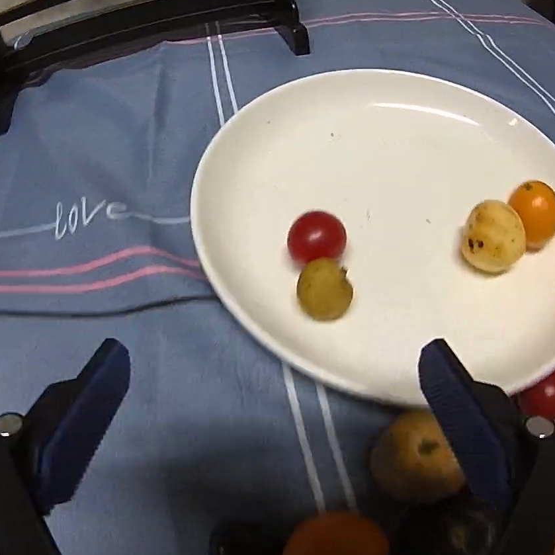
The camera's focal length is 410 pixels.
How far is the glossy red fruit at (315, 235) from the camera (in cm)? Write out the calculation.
True span ≈ 3.0 cm
Edges: (287, 240), (345, 231)
Span in the image = √((345 − 287)² + (240 − 231)²) = 59 px
Depth = focal length × true span ÷ span in the image = 410 × 3.0 ÷ 59 = 20.8 cm
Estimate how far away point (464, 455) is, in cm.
7.7
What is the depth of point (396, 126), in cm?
29.3
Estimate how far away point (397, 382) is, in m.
0.170
